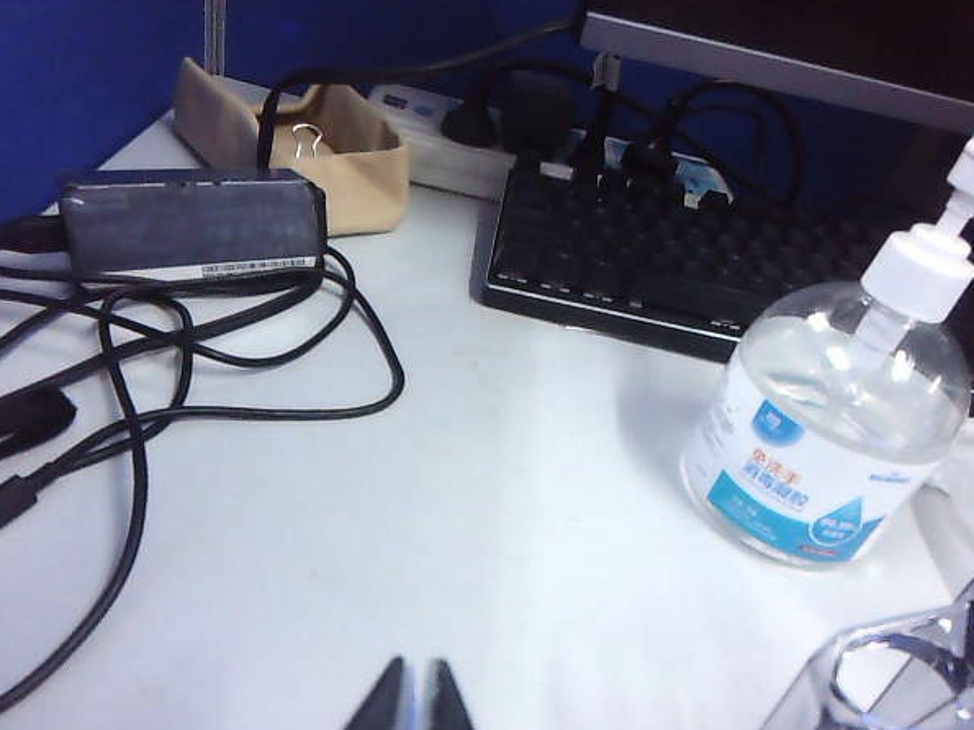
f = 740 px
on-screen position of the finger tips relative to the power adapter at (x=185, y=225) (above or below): Below.
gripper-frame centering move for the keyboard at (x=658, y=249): 10.1cm to the right / 6.3cm down.
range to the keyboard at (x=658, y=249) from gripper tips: 36.0cm.
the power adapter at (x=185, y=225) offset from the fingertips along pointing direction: 26.0cm.
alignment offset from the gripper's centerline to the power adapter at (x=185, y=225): 13.1cm to the left / 2.5cm down.
